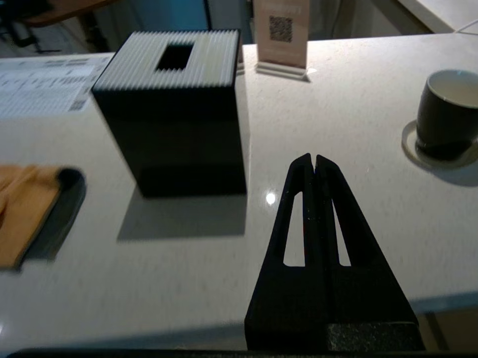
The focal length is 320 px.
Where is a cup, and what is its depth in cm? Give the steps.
Position in the image: (457, 119)
Endpoints: (441, 159), (471, 71)
Size in the image = sqrt((471 - 441)^2 + (159 - 71)^2) = 93 px
Real size: about 12.0 cm
Distance from the camera = focal length * real size / size in the image = 320 * 12.0 / 93 = 41.3 cm
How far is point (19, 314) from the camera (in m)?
0.282
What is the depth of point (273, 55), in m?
0.615
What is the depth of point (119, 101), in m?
0.274
